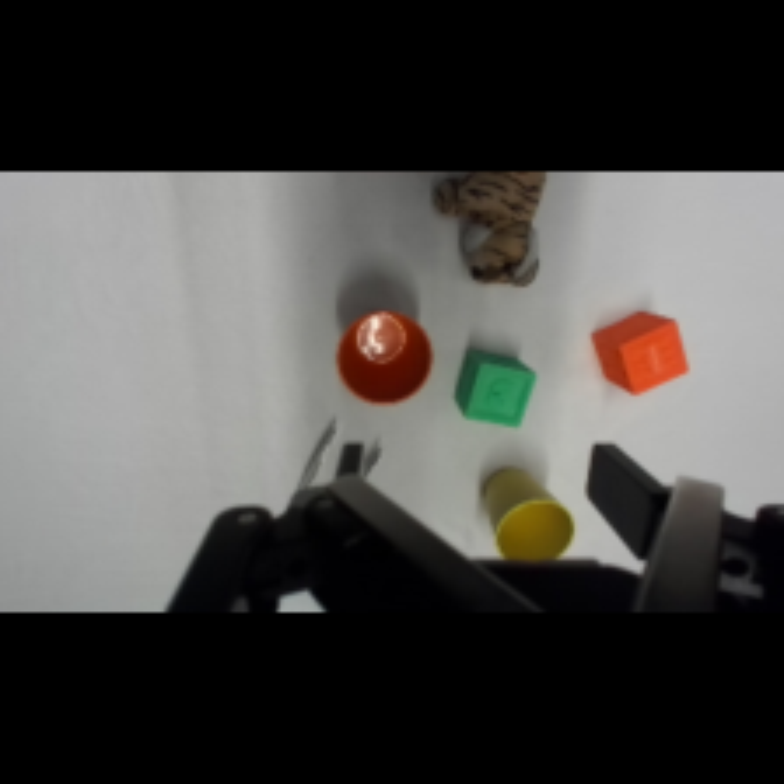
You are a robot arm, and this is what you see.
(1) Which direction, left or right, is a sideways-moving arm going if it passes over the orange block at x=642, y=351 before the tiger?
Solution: left
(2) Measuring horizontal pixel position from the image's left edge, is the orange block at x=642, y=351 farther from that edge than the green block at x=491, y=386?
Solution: yes
